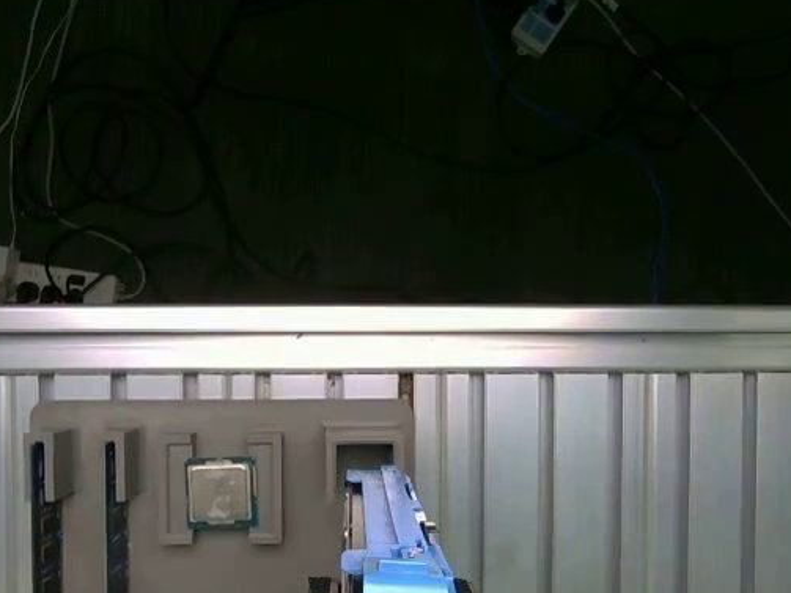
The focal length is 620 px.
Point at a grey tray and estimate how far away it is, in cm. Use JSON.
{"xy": [282, 587], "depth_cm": 33.8}
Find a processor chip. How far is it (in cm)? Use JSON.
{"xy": [219, 494], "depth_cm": 32.5}
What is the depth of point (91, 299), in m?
1.123
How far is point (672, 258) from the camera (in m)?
1.214
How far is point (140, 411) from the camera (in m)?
0.335
